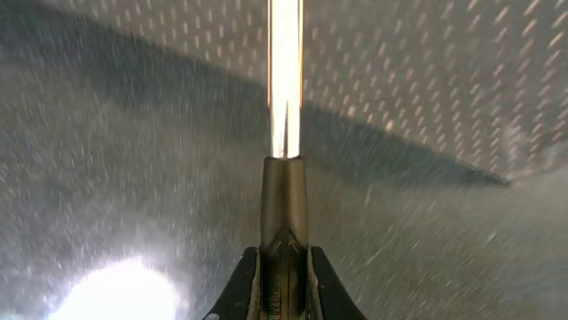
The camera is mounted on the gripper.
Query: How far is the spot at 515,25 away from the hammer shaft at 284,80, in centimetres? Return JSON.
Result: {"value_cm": 24.8}
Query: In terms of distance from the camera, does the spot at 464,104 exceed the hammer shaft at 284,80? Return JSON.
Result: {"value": true}
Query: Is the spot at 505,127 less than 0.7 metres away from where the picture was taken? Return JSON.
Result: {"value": true}
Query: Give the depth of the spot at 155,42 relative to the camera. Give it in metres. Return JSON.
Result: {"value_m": 0.330}
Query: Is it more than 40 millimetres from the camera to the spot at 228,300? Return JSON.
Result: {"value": true}
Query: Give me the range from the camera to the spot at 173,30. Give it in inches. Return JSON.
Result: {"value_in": 12.2}
